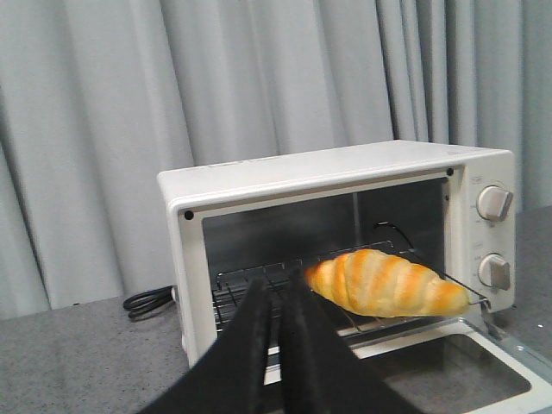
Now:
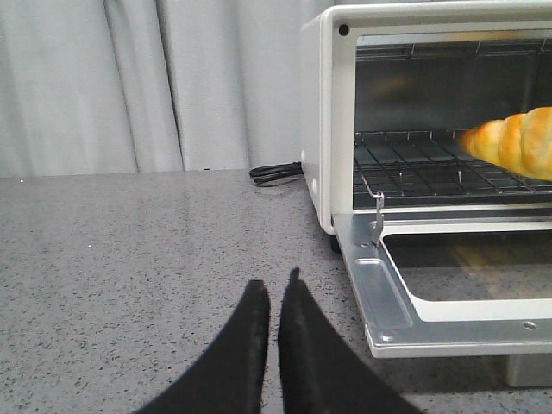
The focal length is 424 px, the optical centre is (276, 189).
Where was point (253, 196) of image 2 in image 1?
[128, 336]
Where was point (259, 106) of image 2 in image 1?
[127, 231]
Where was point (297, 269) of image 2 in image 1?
out of view
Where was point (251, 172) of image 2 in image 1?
[124, 303]
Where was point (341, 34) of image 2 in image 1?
[186, 218]
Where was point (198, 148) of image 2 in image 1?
[65, 283]
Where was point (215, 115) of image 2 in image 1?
[80, 247]
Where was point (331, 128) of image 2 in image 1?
[189, 298]
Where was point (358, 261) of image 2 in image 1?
out of view
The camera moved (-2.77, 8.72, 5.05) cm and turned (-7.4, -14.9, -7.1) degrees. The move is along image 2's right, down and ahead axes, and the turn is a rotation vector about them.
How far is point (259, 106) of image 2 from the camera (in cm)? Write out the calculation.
In image 1: (127, 231)
Lens distortion: small
With the camera's turn undone = (127, 231) rotated by (7.4, 14.9, 7.1) degrees = (243, 164)
Disparity in y = 164 - 106 = 58 px
Pixels from centre = 164 - 189 = -25 px
Depth = (focal length × move down - pixels from centre × move ahead) / disparity = (424 × 8.72 - (-25) × 5.05) / 58 = (3697.28 - (-126.25)) / 58 = 3823.53 / 58 = 65.9 cm
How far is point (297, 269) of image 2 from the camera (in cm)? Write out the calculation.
In image 1: out of view, so can't triangulate
Depth by eye ≈ 35.8 cm
